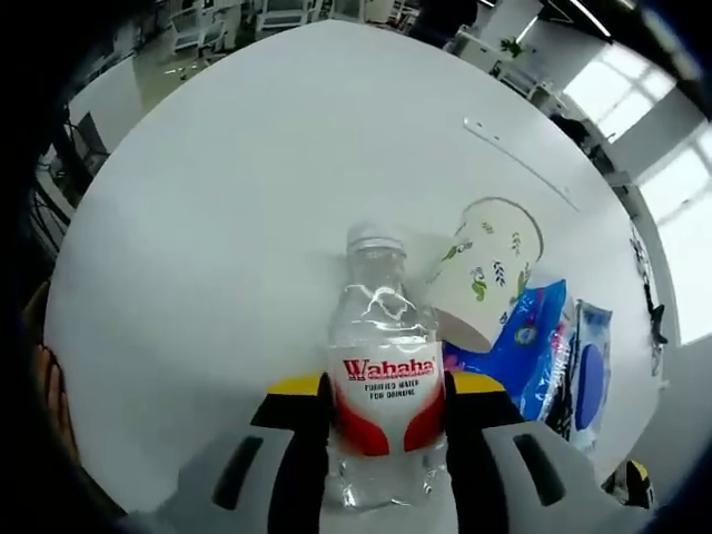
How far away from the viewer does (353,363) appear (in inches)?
3.39

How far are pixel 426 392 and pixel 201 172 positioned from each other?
22.2 cm

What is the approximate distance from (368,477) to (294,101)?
0.346 m

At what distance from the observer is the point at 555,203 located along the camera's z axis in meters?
0.293

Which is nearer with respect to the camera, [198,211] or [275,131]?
[198,211]

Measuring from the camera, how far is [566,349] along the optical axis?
0.511 ft

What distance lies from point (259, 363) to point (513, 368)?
0.160m

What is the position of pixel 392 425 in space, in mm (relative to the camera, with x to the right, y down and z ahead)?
(5, 59, 79)

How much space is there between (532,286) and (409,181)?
159 mm

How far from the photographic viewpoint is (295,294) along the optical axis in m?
0.139

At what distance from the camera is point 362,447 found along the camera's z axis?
0.077 meters

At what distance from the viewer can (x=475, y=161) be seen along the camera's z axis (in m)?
0.246

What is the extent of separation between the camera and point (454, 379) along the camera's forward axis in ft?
0.295

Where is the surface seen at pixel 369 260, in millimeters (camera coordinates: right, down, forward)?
(-4, -7, 113)

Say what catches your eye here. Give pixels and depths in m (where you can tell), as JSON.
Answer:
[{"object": "blue packet", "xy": [533, 347], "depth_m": 0.135}, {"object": "white table", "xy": [245, 200], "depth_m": 0.148}, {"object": "leaf-printed paper cup", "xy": [491, 267], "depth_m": 0.114}, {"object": "clear Wahaha water bottle", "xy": [384, 378]}, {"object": "thin pale strip", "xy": [518, 160], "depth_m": 0.296}]

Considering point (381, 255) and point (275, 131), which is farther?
point (275, 131)

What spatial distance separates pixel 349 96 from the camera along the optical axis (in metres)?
0.226

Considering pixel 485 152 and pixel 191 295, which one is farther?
pixel 485 152
